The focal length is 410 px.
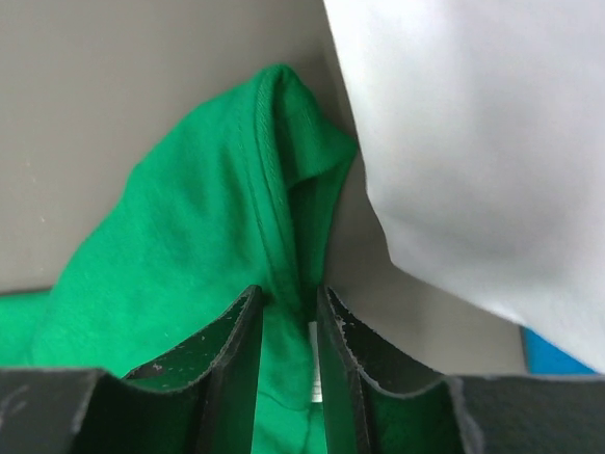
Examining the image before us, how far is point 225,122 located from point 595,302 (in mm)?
105

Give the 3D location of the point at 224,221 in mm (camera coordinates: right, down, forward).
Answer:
(-26, -2, 132)

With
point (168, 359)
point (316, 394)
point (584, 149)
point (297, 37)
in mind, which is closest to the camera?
point (584, 149)

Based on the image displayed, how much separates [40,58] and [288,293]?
0.484ft

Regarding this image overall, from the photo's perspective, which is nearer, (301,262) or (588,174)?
(588,174)

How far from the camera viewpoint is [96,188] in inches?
7.04

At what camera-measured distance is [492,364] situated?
136 mm

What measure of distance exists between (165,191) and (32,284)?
12.5 centimetres

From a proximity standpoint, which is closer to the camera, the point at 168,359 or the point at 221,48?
the point at 168,359

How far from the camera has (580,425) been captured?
0.102 ft

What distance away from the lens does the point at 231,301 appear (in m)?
0.153

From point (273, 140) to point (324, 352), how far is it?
6.2 centimetres

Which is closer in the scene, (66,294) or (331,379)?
(331,379)

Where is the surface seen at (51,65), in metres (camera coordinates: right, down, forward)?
(-0.107, -0.068, 0.172)

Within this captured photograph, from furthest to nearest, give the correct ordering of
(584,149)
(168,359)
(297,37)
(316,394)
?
(316,394), (297,37), (168,359), (584,149)

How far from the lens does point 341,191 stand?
14.1cm

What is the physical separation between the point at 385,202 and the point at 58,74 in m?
0.159

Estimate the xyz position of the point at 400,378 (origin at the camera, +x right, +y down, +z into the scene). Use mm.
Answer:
(17, 26, 69)

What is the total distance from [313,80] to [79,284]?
0.381 feet

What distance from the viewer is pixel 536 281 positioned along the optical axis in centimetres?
6.8

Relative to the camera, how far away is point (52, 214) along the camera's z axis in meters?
0.192

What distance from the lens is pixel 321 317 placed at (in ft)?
0.405

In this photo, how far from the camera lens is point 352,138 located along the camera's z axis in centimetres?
13.4
